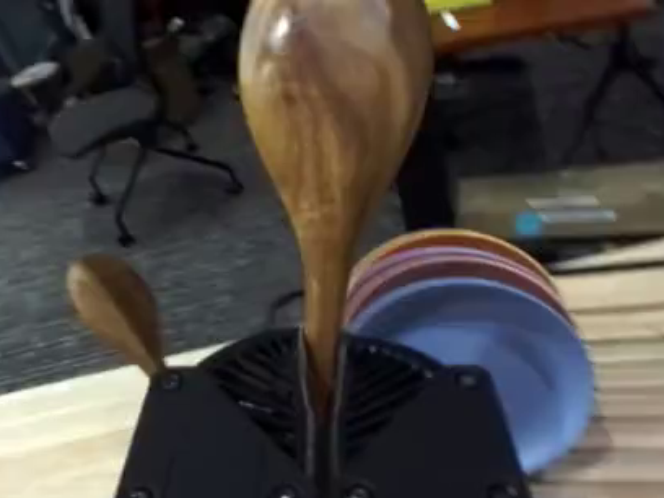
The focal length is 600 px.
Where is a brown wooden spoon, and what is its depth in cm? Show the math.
Pixel: (109, 293)
Edge pixels: (74, 262), (161, 349)
Apparent size = sqrt((161 - 74)**2 + (349 - 262)**2) = 123 px
Real size ~ 8.5 cm
Depth = focal length * real size / apparent size = 600 * 8.5 / 123 = 41.5 cm
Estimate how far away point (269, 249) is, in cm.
222.4
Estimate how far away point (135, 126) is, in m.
2.220
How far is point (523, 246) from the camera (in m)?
1.868
